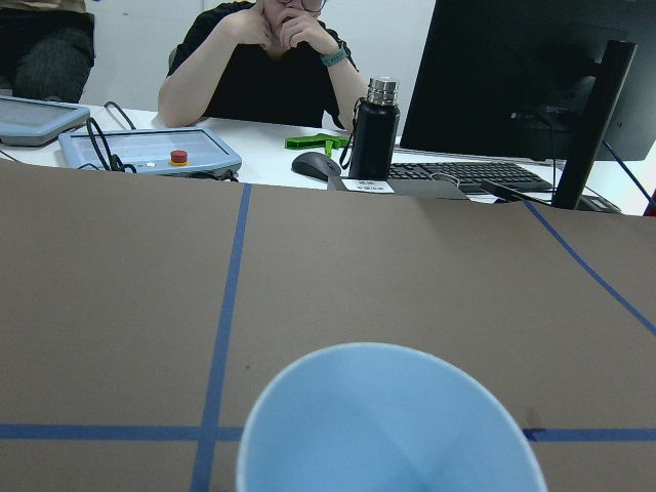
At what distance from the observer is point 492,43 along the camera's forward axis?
2.241 feet

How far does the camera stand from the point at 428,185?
2.678 feet

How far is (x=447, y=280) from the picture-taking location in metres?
0.481

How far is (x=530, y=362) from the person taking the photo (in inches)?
15.18

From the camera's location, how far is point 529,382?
0.364 m

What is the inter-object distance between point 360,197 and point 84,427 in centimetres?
43.9

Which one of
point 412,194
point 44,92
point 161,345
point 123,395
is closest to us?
point 123,395

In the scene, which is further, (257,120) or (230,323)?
(257,120)

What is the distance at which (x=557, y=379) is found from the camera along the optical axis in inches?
14.61

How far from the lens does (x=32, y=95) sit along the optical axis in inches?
46.88

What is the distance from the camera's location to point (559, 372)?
37.9cm

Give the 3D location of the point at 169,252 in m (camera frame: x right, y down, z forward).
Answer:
(-0.154, 0.008, 0.459)

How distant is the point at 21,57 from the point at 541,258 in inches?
56.86

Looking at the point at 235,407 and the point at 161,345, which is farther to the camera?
the point at 161,345

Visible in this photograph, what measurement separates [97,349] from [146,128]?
0.864 m

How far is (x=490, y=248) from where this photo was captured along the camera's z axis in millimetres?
556

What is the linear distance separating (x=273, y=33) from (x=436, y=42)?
56.8 cm

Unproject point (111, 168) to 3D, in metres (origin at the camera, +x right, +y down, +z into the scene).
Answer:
(-0.309, -0.108, 0.672)

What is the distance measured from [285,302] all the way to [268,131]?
0.857 meters

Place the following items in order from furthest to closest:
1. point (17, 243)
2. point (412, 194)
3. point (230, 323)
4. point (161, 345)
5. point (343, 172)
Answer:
point (343, 172), point (412, 194), point (17, 243), point (230, 323), point (161, 345)

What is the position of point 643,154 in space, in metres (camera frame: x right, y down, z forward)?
(0.593, -0.170, 0.888)

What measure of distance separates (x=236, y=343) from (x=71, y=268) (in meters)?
0.175

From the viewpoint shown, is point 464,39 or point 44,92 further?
point 44,92
